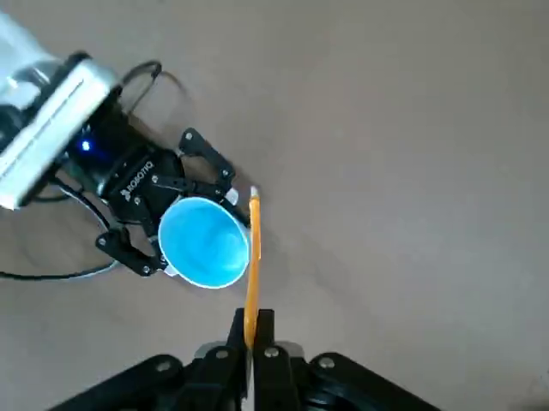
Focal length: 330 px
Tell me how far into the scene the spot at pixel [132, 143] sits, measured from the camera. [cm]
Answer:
approximately 29.8 centimetres
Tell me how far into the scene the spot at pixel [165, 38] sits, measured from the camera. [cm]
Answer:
approximately 36.7 centimetres
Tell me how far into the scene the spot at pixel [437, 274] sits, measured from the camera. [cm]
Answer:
approximately 34.7 centimetres
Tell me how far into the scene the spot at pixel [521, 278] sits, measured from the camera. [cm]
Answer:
approximately 34.1 centimetres
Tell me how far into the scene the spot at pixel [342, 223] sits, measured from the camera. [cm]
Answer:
approximately 35.4 centimetres
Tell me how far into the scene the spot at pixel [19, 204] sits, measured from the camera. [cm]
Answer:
approximately 23.5 centimetres
